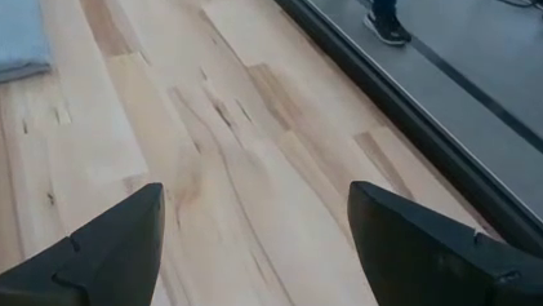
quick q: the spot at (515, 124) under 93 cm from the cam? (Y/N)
N
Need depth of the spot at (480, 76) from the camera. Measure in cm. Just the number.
209.1
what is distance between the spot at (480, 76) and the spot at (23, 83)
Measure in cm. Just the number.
213.4
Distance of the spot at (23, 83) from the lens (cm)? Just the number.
35.2
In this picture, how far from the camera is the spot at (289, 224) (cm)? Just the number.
31.3
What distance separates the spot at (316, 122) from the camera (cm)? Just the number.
39.0
